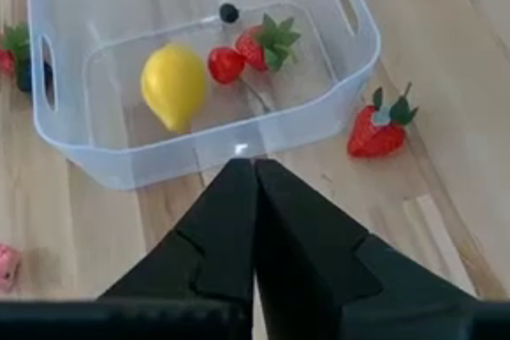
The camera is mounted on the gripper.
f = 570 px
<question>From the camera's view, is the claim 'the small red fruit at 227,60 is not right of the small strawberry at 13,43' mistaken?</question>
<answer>yes</answer>
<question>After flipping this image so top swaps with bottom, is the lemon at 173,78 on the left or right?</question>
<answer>left</answer>
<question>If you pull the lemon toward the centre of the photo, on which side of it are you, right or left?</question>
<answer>right</answer>
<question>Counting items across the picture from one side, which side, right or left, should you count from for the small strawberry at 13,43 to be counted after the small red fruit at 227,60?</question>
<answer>right</answer>
